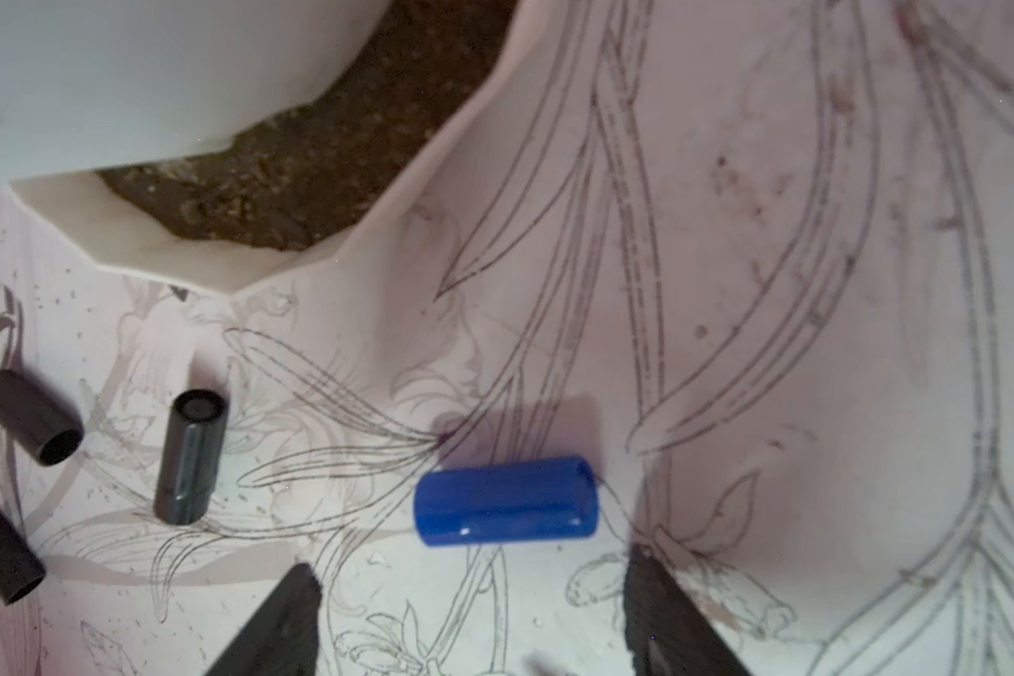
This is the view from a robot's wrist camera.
Question: Sorting objects by depth in ascending order, with depth measured from the camera, which comes last, the black caps or the blue cap located at 503,500?
[1] the blue cap [2] the black caps
Answer: 2

Question: If someone looked at this image through the back of the sheet, on which side of the blue cap located at 503,500 would they see the black caps, right or left?
[1] right [2] left
Answer: 1

Question: Of the two upright gridlines in a rule-of-thirds overlay, which one, left or right, is more distant from the black caps?
[1] right [2] left
Answer: 1

Question: Does `assert z(the blue cap located at 503,500) <= z(the black caps)` pass, with z the distance along the camera's optical axis?
[1] no [2] yes
Answer: 2

